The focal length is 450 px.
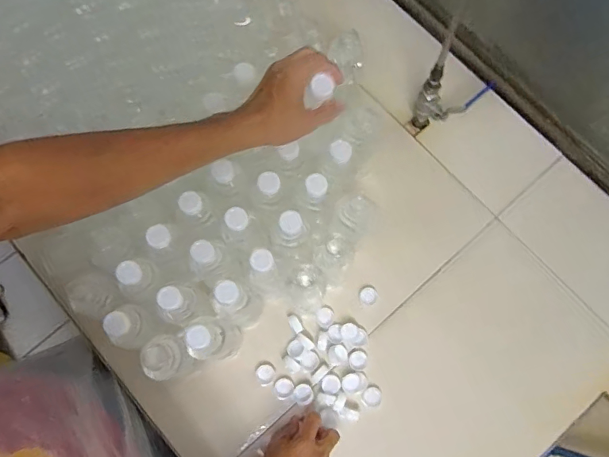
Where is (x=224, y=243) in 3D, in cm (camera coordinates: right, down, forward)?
(-10.4, 2.1, 59.3)

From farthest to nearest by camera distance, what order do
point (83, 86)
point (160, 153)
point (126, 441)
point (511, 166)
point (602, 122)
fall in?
1. point (511, 166)
2. point (602, 122)
3. point (83, 86)
4. point (126, 441)
5. point (160, 153)

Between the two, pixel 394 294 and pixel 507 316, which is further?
pixel 507 316

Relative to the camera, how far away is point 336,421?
2.035 ft

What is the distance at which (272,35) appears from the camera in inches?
24.77

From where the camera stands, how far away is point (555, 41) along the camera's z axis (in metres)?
0.714

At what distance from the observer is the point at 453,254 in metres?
0.709

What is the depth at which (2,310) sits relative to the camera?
1501 millimetres

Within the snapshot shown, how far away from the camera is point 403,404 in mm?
796

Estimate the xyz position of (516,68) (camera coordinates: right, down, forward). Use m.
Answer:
(0.346, -0.259, 0.761)

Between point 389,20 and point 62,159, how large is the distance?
2.244ft

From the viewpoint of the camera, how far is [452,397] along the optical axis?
76.7cm

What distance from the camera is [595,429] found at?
0.829 m

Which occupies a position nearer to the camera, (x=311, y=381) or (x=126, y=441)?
(x=126, y=441)

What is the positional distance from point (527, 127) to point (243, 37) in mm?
493

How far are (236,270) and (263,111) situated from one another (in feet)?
0.696

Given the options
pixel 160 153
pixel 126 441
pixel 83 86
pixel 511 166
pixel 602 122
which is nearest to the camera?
pixel 160 153

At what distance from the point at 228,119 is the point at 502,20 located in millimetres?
528

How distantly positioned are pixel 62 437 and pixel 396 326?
60.8 cm

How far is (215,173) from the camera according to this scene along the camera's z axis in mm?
572

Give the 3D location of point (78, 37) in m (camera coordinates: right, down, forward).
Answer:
(-0.310, -0.260, 0.641)

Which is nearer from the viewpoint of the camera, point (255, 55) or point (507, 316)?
point (255, 55)

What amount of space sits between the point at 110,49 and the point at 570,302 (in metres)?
0.791
